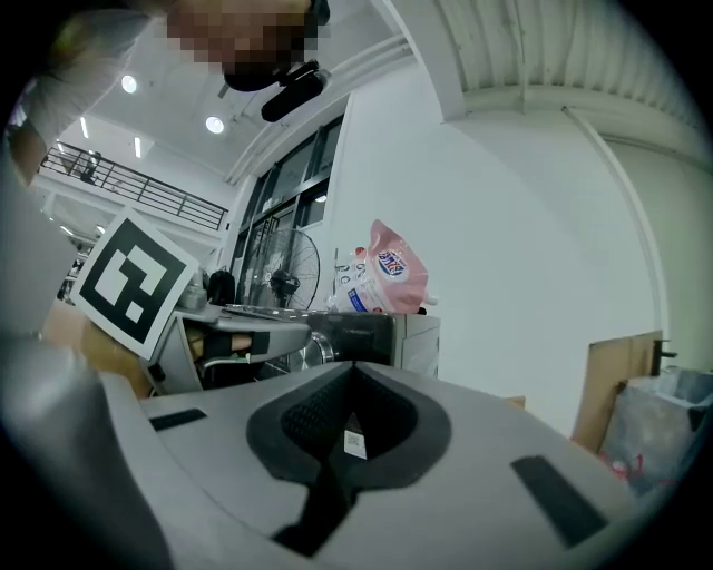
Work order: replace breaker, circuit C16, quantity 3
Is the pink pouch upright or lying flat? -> Upright, leaning a little
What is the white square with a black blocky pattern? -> It is a printed fiducial marker.
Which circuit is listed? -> C16
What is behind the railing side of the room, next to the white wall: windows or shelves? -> Dark-framed windows
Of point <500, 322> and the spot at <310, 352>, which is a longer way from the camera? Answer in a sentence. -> Point <500, 322>, it's more distant.
